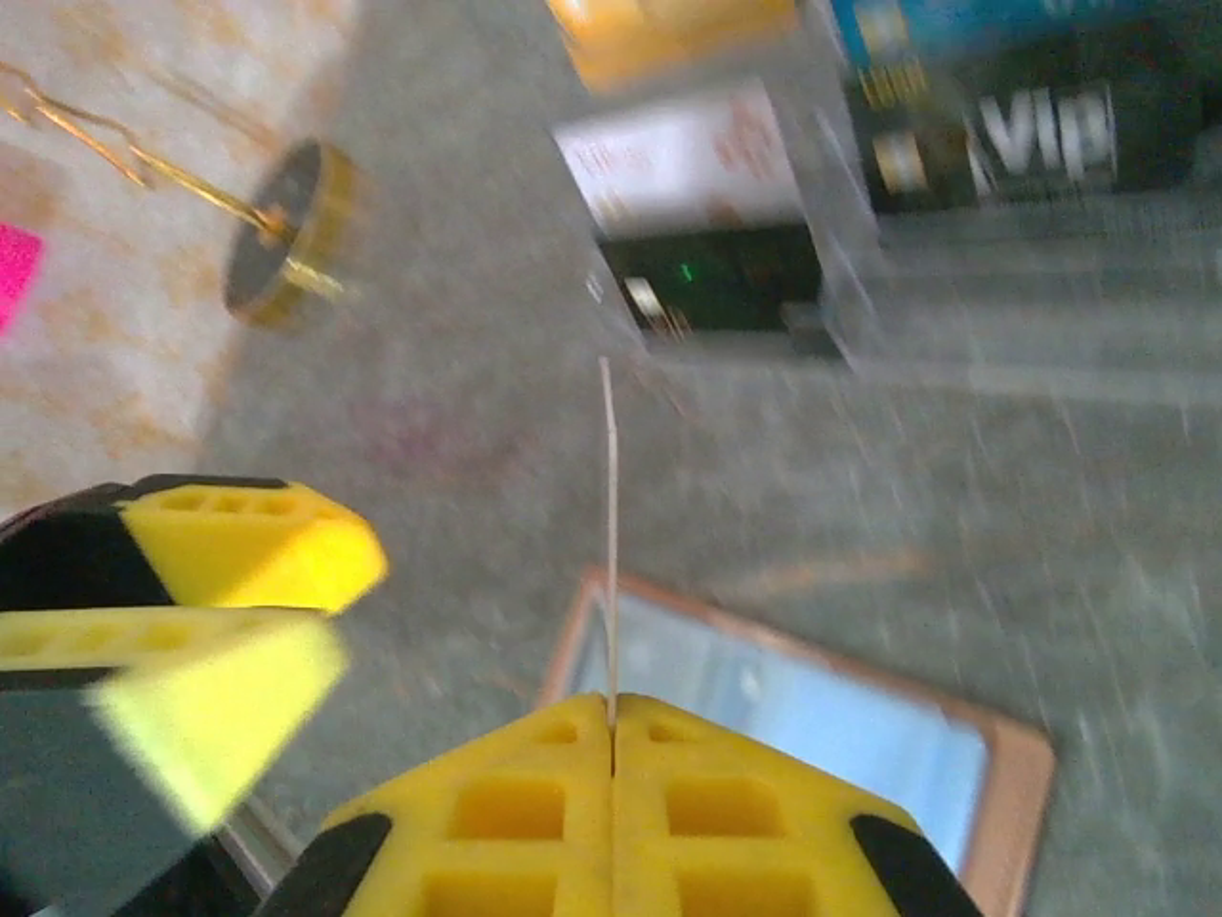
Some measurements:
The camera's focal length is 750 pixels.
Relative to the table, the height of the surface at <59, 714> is 0.169 metres.
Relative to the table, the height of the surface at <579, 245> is 0.000 metres.
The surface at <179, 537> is 0.141 metres above the table.
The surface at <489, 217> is 0.000 metres above the table.
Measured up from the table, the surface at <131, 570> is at 0.145 metres.
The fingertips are 0.132 metres off the table.
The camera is 0.210 metres above the table.
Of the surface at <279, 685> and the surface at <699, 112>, the surface at <699, 112> is lower.
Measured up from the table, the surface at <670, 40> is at 0.074 metres.
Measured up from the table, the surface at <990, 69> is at 0.065 metres.
